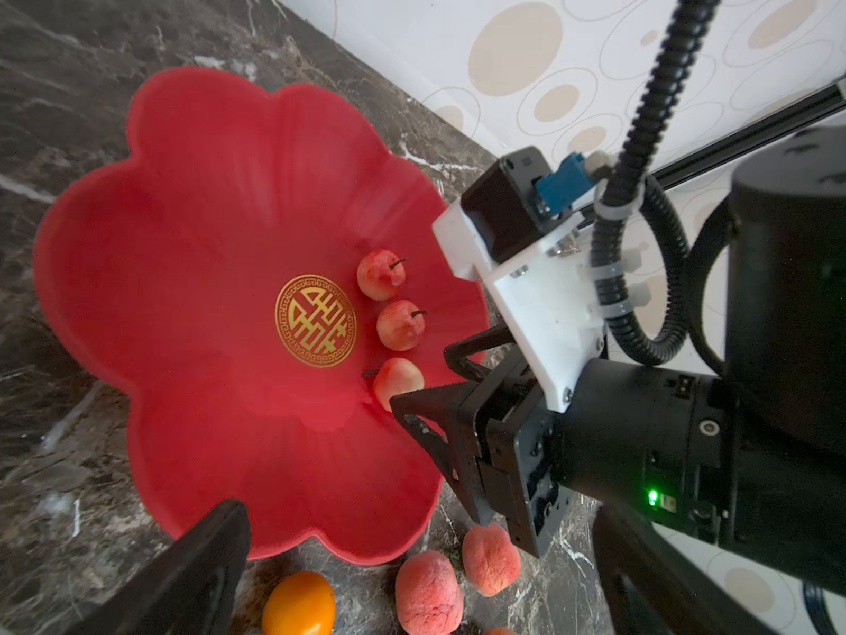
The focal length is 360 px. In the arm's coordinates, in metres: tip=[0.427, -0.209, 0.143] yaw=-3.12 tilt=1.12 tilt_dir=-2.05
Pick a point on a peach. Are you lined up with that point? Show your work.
Peach: at (430, 596)
Going straight down, the gripper lands at: (277, 511)
Gap right in the picture ≈ 0.105 m
Gap up in the picture ≈ -0.044 m
Picture right, in the arm's axes = (cos(yaw), sin(yaw)) = (cos(-3.12), sin(-3.12)) = (-1.000, -0.022)
Picture up, in the arm's axes = (-sin(yaw), cos(yaw)) = (0.022, -1.000)
Move = gap right × picture right + gap up × picture up = 0.105 × (-1.000, -0.022) + (-0.044) × (0.022, -1.000) = (-0.106, 0.042) m
Goal = tip + move = (0.427, -0.209) + (-0.106, 0.042) = (0.321, -0.167) m
Distance to move = √((-0.106)² + 0.042²) = 0.114 m
Lined up (within 0.02 m)? 0.114 ≥ 0.02, so no
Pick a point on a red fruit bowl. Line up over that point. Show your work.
Red fruit bowl: at (200, 247)
Going straight down, the gripper lands at: (277, 511)
Gap right in the picture ≈ -0.049 m
Gap up in the picture ≈ 0.118 m
Picture right, in the arm's axes = (cos(yaw), sin(yaw)) = (cos(-3.12), sin(-3.12)) = (-1.000, -0.022)
Picture up, in the arm's axes = (-sin(yaw), cos(yaw)) = (0.022, -1.000)
Move = gap right × picture right + gap up × picture up = -0.049 × (-1.000, -0.022) + 0.118 × (0.022, -1.000) = (0.052, -0.117) m
Goal = tip + move = (0.427, -0.209) + (0.052, -0.117) = (0.479, -0.326) m
Distance to move = √(0.052² + (-0.117)²) = 0.128 m
Lined up before the move (within 0.02 m)? 0.128 ≥ 0.02, so no
